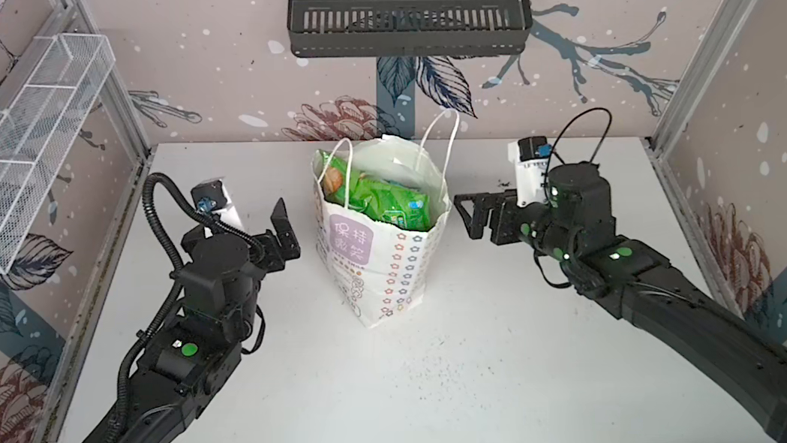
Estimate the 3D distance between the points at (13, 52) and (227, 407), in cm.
65.8
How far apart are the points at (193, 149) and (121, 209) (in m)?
0.202
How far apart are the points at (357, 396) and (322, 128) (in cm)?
60.1
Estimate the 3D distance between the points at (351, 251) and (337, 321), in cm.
19.1
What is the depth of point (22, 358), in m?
0.865
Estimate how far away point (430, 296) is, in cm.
98.1
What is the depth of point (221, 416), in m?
0.870
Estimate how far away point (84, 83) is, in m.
0.833
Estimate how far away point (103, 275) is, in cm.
107.4
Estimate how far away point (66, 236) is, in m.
0.995
